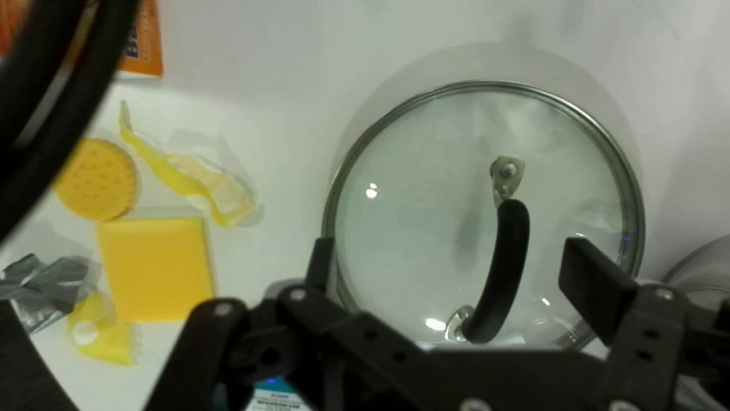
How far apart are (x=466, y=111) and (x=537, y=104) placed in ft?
0.119

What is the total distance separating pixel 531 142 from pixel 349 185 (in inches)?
3.97

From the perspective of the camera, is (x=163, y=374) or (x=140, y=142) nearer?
(x=163, y=374)

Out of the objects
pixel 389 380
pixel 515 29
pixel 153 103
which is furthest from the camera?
pixel 153 103

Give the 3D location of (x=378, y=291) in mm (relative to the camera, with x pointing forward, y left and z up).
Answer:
(249, -6, -51)

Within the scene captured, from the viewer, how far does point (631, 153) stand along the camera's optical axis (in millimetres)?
221

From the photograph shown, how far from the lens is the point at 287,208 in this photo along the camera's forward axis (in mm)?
242

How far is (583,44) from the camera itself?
21.1cm

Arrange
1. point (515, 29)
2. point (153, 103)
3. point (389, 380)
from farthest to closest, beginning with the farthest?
point (153, 103)
point (515, 29)
point (389, 380)

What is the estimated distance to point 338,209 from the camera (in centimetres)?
23.9

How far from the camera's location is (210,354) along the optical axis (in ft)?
0.296

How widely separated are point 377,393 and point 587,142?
7.59 inches

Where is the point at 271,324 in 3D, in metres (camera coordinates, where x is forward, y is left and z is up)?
(0.112, 0.026, -0.032)

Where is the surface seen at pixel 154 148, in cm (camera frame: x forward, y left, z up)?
(24.0, 12.3, 3.3)

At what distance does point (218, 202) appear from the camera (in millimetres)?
245

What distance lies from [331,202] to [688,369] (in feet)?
0.562

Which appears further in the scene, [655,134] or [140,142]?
[140,142]

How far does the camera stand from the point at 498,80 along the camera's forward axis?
8.56 inches

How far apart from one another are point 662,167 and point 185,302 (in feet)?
0.931

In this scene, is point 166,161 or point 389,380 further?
point 166,161

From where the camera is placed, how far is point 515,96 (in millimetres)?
218

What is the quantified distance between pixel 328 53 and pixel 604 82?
0.470ft

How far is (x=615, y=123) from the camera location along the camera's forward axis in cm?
21.8
